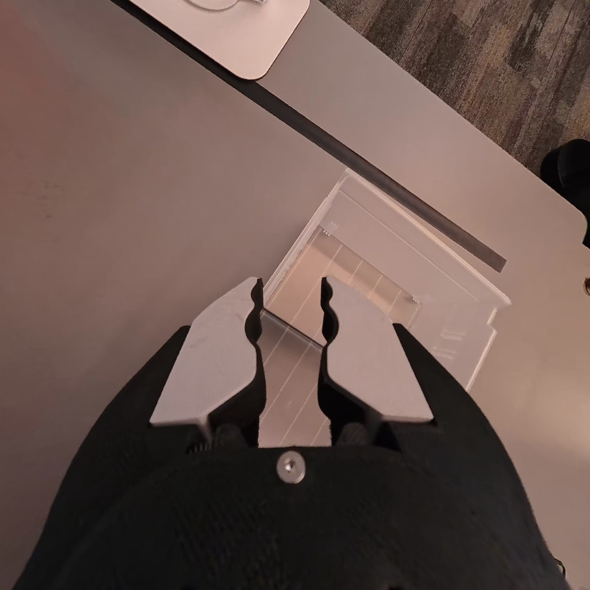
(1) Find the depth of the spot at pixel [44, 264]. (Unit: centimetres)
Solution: about 25.5 cm
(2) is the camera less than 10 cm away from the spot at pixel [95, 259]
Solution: no
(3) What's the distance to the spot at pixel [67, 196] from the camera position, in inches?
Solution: about 10.3 in
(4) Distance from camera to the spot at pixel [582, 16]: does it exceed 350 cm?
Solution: no
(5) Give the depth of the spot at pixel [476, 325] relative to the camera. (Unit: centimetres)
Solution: about 26.3 cm
